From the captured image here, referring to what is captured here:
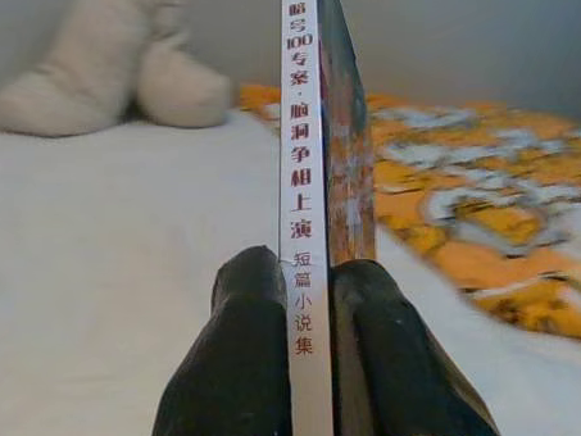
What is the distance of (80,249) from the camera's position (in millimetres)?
574

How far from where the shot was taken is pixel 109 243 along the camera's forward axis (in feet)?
1.955

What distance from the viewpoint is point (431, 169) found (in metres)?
0.880

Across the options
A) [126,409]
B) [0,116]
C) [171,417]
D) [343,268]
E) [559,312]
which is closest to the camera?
[171,417]

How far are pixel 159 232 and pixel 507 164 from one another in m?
0.625

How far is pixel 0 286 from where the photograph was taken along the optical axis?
49.2 centimetres

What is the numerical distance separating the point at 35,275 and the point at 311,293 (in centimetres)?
50.6

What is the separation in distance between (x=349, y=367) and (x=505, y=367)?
0.426m

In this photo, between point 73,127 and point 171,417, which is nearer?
point 171,417

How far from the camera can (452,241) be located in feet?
2.067

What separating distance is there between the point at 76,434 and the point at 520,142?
991 mm

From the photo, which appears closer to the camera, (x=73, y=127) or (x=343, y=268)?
(x=343, y=268)

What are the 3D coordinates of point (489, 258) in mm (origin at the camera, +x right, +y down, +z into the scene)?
(221, 46, 593)

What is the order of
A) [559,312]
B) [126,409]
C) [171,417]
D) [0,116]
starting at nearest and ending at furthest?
[171,417]
[126,409]
[559,312]
[0,116]

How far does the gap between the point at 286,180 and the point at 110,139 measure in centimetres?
93.6

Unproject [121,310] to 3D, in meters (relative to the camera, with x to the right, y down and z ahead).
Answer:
(-0.158, 0.087, 0.476)

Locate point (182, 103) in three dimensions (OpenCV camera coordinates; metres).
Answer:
(-0.215, -0.227, 1.034)

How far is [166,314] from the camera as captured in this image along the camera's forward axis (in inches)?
18.75

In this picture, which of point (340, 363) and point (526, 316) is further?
point (526, 316)

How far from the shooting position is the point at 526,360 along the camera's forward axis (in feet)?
1.499

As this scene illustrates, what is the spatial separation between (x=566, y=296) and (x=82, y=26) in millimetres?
935

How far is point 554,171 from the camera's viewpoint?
0.907 metres

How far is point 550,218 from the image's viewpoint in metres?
0.704
